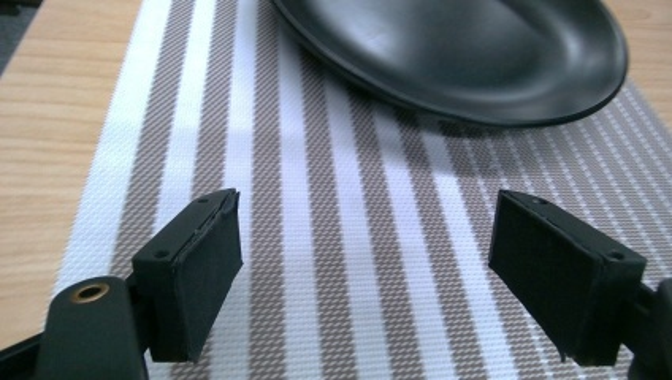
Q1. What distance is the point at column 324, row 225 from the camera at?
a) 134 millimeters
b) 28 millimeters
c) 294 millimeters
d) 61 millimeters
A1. a

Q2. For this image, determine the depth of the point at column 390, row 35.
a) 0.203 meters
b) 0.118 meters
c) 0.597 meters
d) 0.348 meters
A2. a

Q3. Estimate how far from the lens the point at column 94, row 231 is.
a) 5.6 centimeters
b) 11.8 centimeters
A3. b

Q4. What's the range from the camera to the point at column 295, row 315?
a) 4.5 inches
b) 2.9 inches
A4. a

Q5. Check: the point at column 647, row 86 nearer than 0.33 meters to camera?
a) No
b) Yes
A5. b

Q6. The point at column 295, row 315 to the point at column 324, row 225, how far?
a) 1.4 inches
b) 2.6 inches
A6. a

